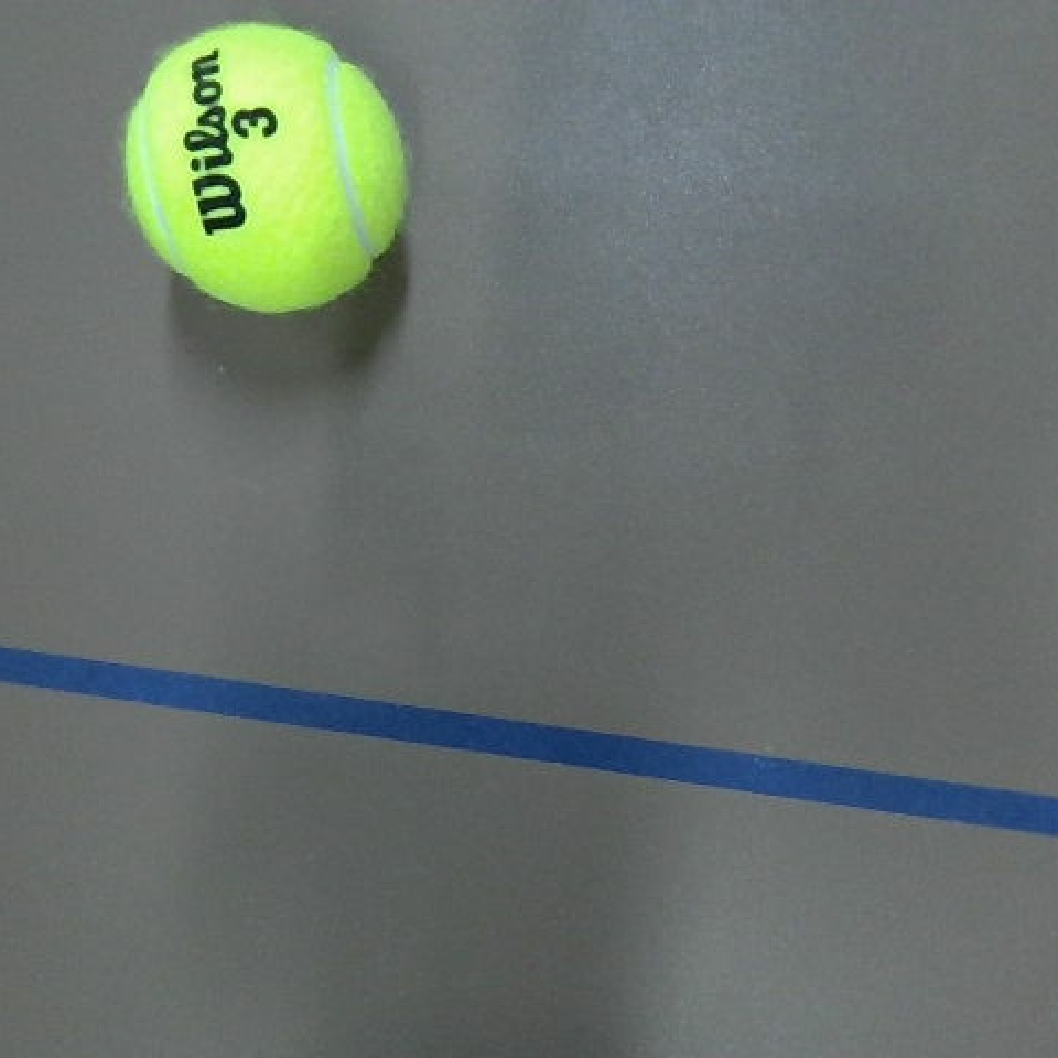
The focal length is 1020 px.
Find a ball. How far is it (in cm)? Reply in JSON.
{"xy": [265, 153], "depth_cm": 23.1}
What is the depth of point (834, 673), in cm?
27.5
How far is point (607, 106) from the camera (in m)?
0.289
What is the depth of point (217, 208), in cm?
23.5
